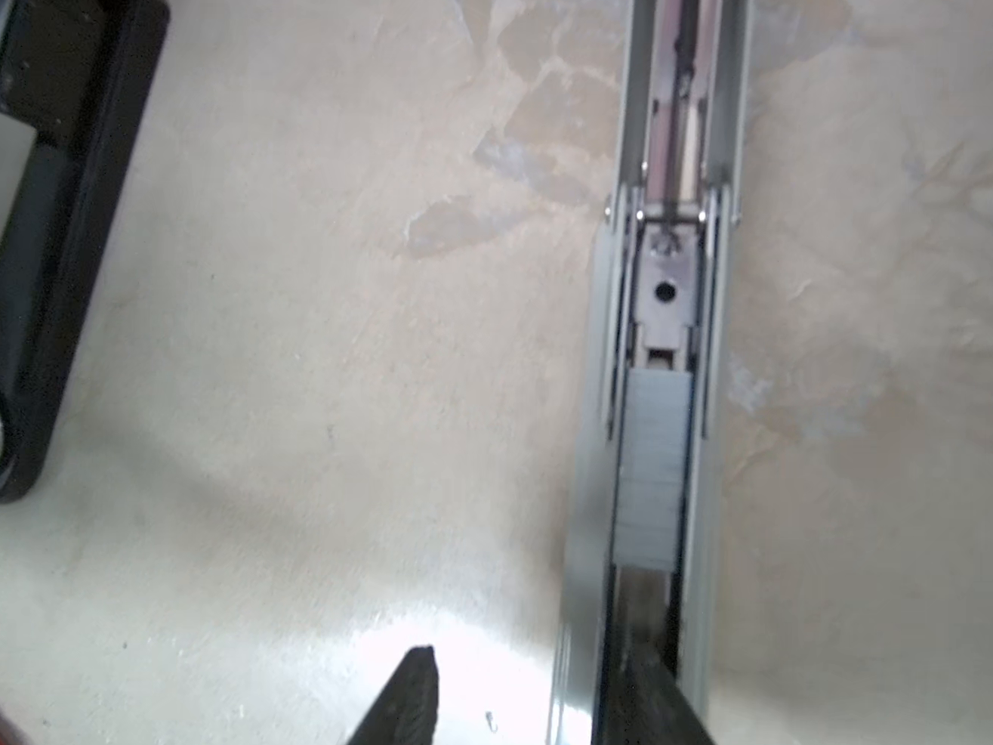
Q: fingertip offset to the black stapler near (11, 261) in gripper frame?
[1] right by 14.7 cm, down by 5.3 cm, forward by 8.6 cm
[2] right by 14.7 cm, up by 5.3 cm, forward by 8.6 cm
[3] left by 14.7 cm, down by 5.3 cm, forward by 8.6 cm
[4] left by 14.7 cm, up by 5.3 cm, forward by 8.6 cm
4
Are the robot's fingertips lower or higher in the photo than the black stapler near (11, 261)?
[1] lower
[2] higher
1
